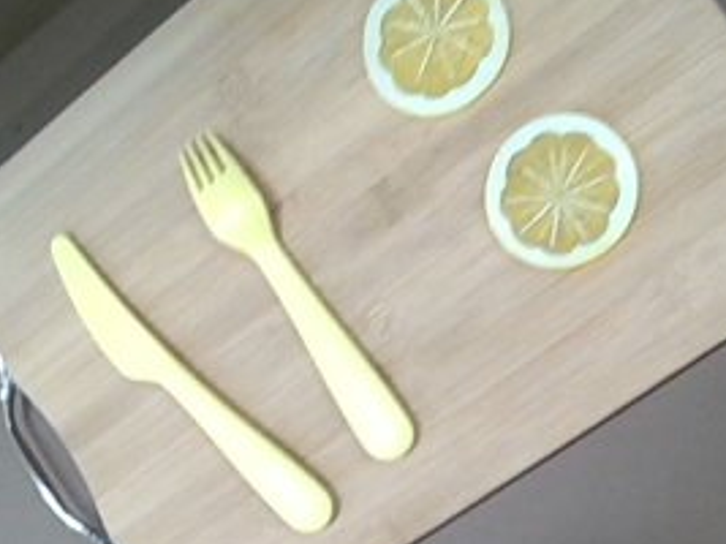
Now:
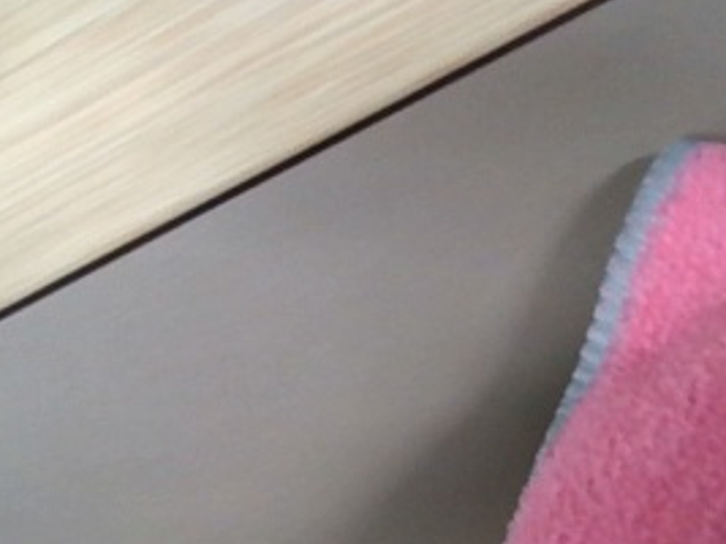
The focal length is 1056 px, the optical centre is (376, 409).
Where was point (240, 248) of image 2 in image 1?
[535, 495]
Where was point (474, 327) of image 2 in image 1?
[651, 522]
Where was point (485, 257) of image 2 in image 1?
[652, 487]
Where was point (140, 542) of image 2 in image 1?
out of view
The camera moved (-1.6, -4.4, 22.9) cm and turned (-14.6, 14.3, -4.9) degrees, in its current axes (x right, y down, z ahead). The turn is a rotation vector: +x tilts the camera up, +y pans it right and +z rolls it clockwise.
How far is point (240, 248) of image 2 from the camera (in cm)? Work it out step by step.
Same point in image 1: (535, 495)
Lens distortion: small
Corrected for the turn = (535, 495) rotated by (14.6, -14.3, 4.9) degrees = (273, 225)
Parallax in x = 273 - 240 = 33 px
Pixels from centre = 273 - 376 = -103 px
Depth = (focal length * move right - pixels from centre * move ahead) / parallax = (1056 * (-1.6) - (-103) * 22.9) / 33 = (-1689.6 - (-2358.7)) / 33 = 669.1 / 33 = 20.3 cm
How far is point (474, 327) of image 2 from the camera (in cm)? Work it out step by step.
Same point in image 1: (651, 522)
Lens distortion: small
Corrected for the turn = (651, 522) rotated by (14.6, -14.3, 4.9) degrees = (382, 262)
Parallax in x = 382 - 474 = -92 px
Pixels from centre = 382 - 376 = 6 px
Depth = (focal length * move right - pixels from centre * move ahead) / parallax = (1056 * (-1.6) - 6 * 22.9) / (-92) = (-1689.6 - 137.4) / (-92) = -1827 / (-92) = 19.9 cm
